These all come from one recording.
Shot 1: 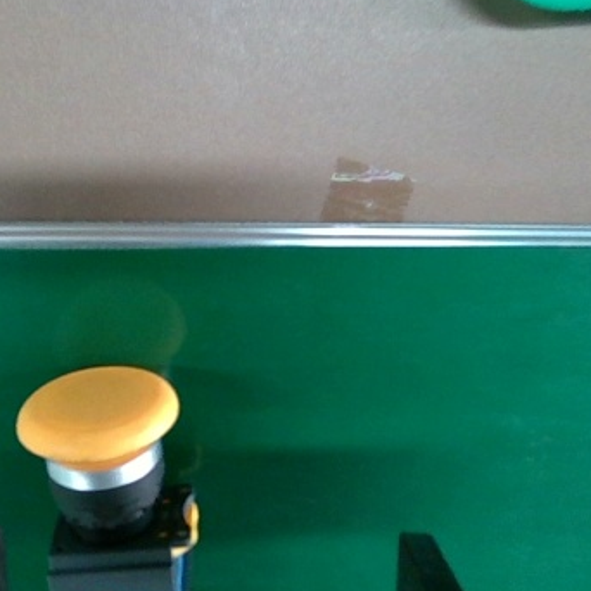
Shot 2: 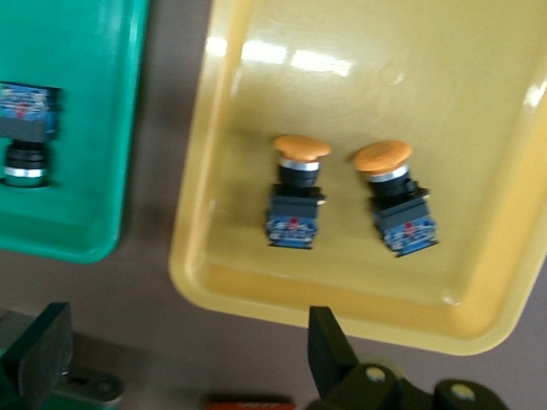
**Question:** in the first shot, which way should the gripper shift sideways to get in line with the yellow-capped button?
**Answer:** Left

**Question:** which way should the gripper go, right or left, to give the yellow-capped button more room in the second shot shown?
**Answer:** Left

